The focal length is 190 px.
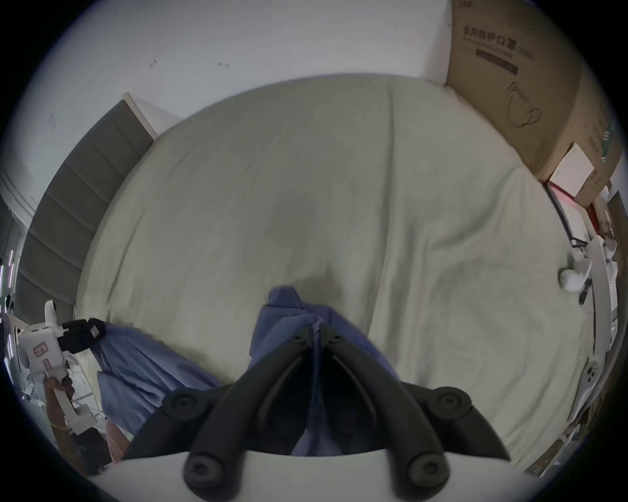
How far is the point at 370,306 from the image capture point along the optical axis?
159 millimetres

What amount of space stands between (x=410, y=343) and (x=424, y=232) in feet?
0.38

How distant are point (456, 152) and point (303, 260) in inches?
12.13

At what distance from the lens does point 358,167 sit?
0.23 m

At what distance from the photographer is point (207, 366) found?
0.15 meters

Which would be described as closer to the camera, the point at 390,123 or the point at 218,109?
the point at 390,123

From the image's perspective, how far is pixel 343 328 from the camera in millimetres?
153

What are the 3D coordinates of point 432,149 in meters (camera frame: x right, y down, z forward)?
(0.191, -0.163, 0.230)

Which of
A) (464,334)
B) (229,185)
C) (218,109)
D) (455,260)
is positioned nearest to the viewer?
(464,334)

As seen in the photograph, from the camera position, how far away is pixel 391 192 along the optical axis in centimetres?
20.5

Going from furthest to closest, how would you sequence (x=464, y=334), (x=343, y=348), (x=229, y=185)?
1. (x=229, y=185)
2. (x=464, y=334)
3. (x=343, y=348)

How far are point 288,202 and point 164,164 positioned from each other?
478 mm

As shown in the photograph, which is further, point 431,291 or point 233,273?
point 233,273

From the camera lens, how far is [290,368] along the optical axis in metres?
0.07

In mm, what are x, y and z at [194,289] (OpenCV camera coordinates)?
(-147, 47, 195)

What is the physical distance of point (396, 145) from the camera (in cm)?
24.2

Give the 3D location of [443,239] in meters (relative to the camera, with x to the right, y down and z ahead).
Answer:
(0.140, -0.013, 0.171)

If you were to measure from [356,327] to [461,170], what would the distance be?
0.27m

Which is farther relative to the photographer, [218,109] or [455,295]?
[218,109]

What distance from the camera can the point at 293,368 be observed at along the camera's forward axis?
6.9 cm

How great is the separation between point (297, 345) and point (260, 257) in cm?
13.0

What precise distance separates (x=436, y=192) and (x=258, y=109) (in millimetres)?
487

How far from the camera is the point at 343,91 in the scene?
376 millimetres
